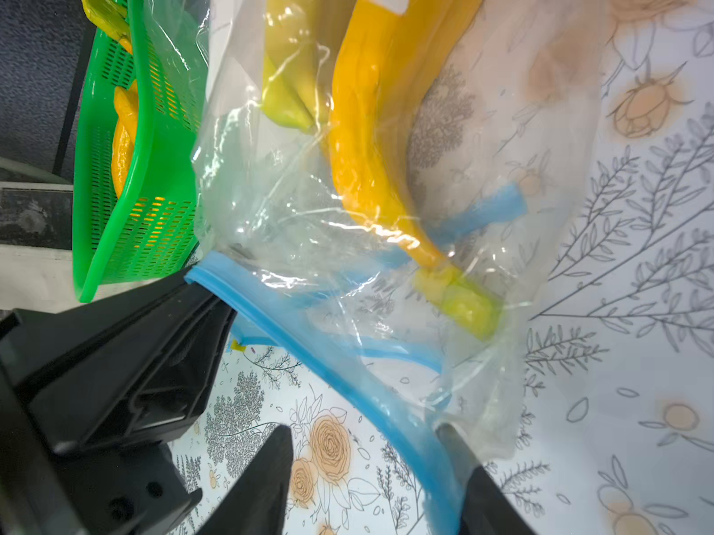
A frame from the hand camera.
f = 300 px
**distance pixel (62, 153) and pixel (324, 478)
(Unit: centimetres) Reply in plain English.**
Approximately 74.2 centimetres.

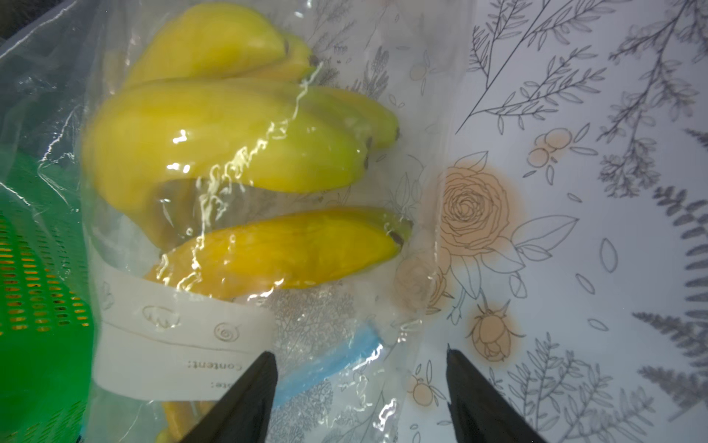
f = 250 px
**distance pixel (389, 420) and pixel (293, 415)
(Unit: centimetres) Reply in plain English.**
Approximately 6.5 centimetres.

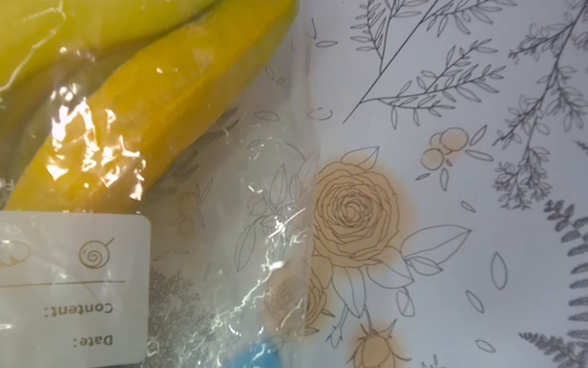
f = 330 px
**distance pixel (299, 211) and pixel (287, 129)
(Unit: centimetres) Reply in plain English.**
Approximately 3.6 centimetres.

